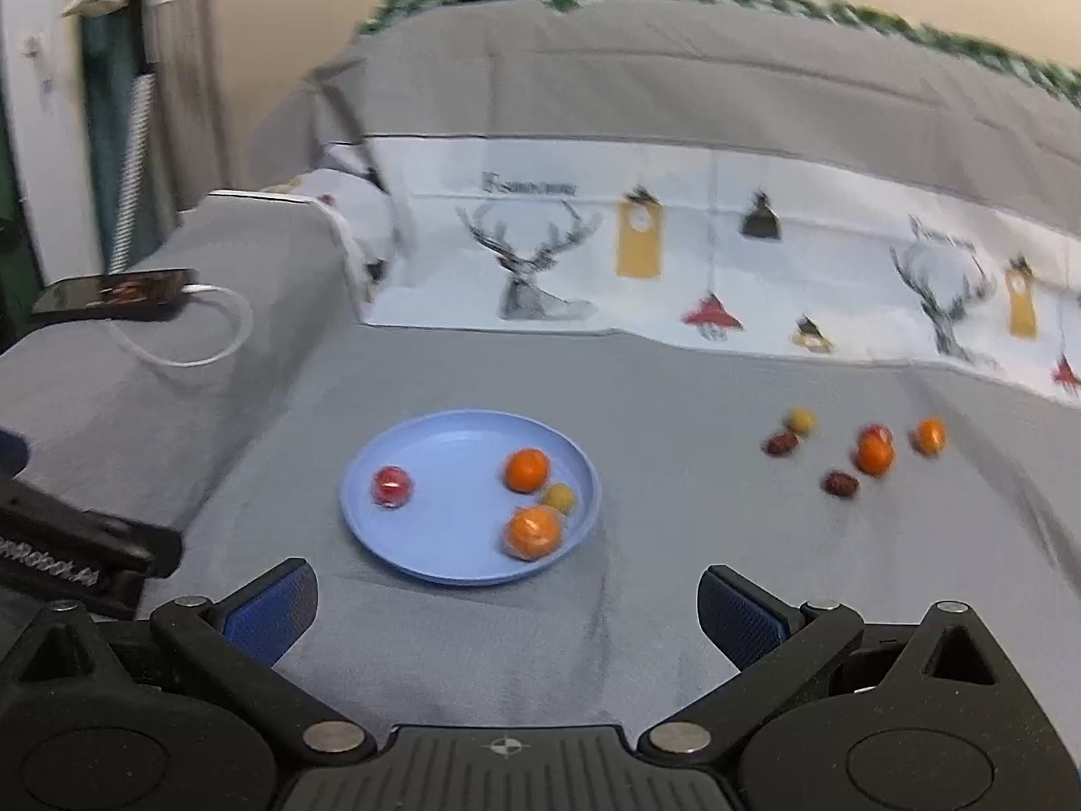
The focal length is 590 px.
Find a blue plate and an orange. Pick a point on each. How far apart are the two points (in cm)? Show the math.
Blue plate: pixel (445, 538), depth ≈ 43.8 cm
Orange: pixel (533, 534), depth ≈ 40.8 cm
Gap across the image ≈ 6.6 cm
Depth gap = 43.8 - 40.8 = 3.0 cm
Total distance = √(gap across the image² + depth gap²) = √(6.6² + 3.0²) = 7.2 cm
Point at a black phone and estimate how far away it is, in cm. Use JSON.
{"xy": [141, 293], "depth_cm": 43.2}
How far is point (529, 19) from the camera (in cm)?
69.0
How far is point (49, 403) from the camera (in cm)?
33.3
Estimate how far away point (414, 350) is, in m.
0.69
